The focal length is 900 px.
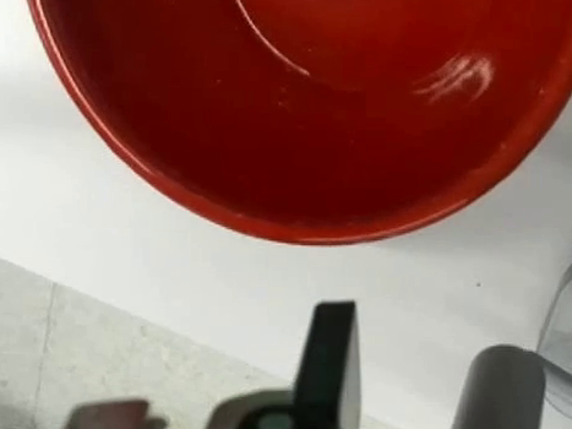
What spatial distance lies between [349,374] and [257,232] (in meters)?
0.131

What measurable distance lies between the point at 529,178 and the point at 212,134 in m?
0.108

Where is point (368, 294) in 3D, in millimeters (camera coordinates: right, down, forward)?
(31, 31, 342)

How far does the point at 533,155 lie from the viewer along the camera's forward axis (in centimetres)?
30.2

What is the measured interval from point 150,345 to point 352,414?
3.083ft

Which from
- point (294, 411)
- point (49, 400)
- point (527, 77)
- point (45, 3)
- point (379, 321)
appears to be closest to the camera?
point (294, 411)

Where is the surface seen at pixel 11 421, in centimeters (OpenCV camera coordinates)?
(-33.4, 25.8, 118.9)

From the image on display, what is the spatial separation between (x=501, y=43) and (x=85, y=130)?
0.185m

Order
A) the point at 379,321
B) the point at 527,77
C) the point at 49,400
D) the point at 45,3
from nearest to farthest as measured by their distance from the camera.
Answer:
the point at 527,77 < the point at 45,3 < the point at 379,321 < the point at 49,400

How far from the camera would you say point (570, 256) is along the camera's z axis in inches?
12.01

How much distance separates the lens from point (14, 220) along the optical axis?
40.5 cm

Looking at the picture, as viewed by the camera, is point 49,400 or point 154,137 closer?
point 154,137

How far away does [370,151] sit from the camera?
28.3 cm

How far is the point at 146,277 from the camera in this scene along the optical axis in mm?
384

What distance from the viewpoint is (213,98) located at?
29.9 centimetres

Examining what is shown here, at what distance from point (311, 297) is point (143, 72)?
4.35 inches

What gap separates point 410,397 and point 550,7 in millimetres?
173

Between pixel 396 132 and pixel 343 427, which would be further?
pixel 396 132

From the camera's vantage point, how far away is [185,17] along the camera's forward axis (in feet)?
0.996

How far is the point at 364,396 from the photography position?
1.163 ft

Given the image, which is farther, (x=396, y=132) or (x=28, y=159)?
(x=28, y=159)

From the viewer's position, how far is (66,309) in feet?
3.555

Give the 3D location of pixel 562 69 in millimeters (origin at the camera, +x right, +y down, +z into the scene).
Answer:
(69, -37, 218)
